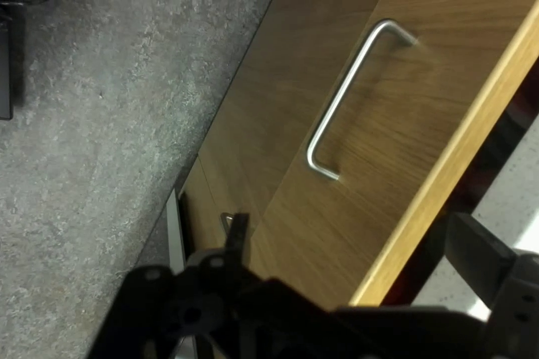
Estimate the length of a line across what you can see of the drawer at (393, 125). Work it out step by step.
Actual size ≈ 9.1 cm
Endpoints: (337, 90), (463, 170)
Apparent size = √((463 − 337)² + (170 − 90)²) = 149 px
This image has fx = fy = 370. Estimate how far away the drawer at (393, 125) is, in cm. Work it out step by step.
Depth = focal length × actual size / apparent size = 370 × 9.1 / 149 = 22.6 cm
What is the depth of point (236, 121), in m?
0.703
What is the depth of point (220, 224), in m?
0.553
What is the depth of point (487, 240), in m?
0.129
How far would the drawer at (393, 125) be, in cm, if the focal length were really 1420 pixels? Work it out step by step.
Depth = focal length × actual size / apparent size = 1420 × 9.1 / 149 = 86.7 cm
